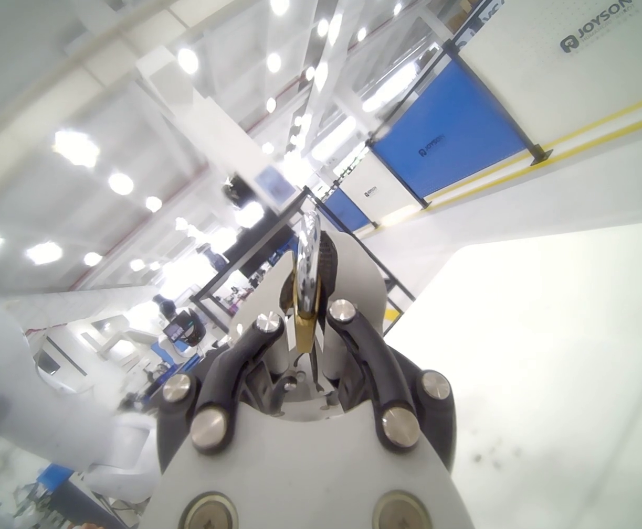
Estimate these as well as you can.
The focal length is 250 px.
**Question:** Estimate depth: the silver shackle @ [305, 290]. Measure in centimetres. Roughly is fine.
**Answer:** 12 centimetres

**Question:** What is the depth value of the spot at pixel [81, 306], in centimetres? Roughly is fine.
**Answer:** 438 centimetres

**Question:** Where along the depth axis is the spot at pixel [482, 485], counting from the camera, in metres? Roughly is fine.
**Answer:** 0.27 metres

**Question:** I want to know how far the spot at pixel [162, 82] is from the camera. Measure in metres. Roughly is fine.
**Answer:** 2.45 metres

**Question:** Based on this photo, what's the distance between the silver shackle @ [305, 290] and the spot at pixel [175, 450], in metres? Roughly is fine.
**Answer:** 0.07 metres

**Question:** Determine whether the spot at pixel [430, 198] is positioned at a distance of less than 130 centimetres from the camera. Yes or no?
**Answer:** no

